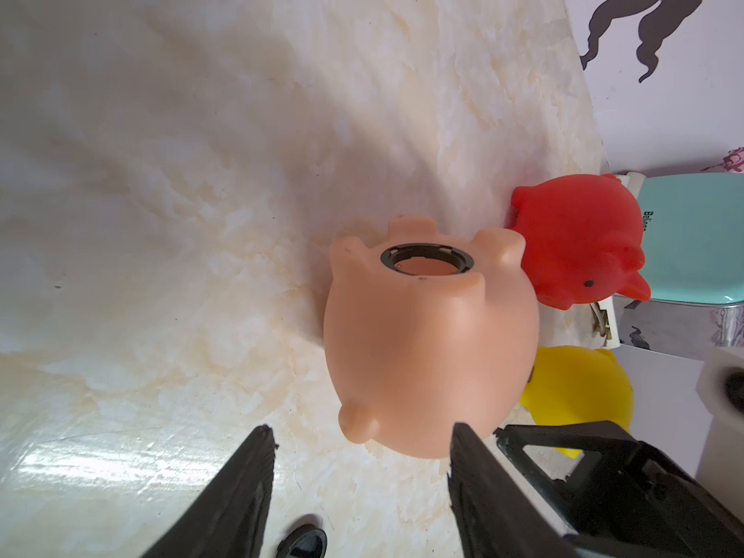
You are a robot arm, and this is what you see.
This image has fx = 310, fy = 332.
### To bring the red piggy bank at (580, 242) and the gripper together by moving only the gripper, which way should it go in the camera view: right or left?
right

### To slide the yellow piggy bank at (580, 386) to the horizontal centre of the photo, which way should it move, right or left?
left

